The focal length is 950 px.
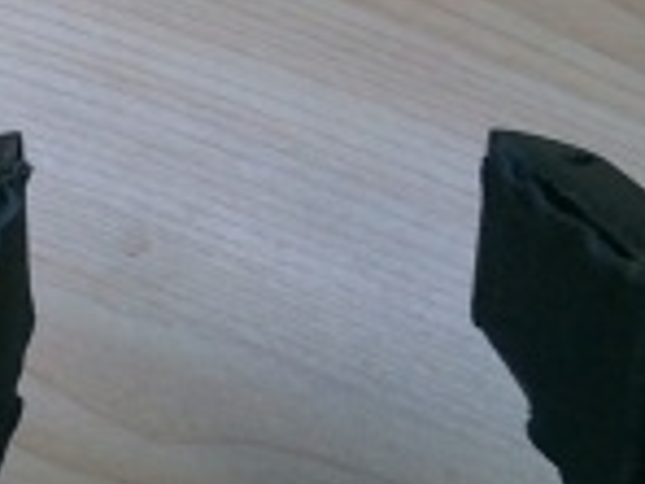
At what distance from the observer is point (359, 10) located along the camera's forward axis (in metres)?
0.183

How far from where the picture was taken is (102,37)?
0.569 ft

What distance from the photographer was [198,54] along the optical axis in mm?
174

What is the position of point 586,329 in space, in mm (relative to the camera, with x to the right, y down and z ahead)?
(21, 7, 83)

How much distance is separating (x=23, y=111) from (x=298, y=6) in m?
0.056

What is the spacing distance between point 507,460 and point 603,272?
0.259ft

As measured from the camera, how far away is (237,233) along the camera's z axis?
0.161 meters

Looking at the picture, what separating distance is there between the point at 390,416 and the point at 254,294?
2.8 cm

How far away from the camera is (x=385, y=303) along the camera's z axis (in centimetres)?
16.0

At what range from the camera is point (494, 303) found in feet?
0.321

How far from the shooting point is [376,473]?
0.491 feet

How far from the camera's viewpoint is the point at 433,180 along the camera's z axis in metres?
0.170

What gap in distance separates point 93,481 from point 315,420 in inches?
1.38

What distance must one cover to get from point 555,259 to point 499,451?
7.3 cm

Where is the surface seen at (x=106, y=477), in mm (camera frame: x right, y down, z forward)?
(-33, 35, 144)

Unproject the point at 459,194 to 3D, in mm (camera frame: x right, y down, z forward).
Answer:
(23, -9, 169)

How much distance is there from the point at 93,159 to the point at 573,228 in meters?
0.101

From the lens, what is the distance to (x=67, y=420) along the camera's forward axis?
0.146m
